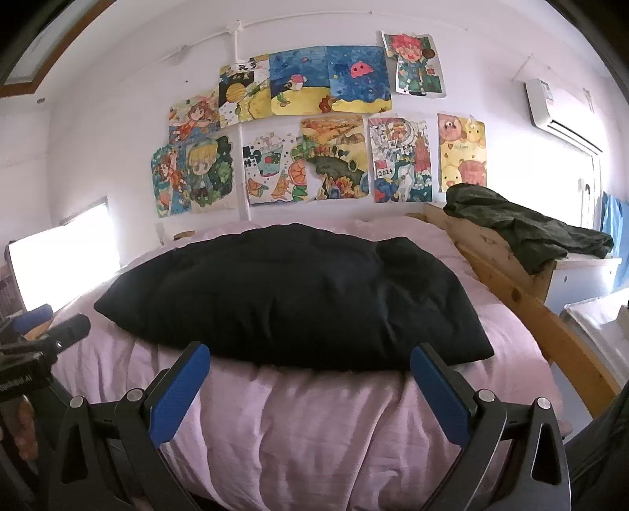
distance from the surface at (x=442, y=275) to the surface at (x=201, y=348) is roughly 26.0 centimetres
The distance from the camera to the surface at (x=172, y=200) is 106.4 centimetres.
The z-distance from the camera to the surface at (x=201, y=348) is 10.3 centimetres.
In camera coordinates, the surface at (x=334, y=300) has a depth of 22.9 centimetres.
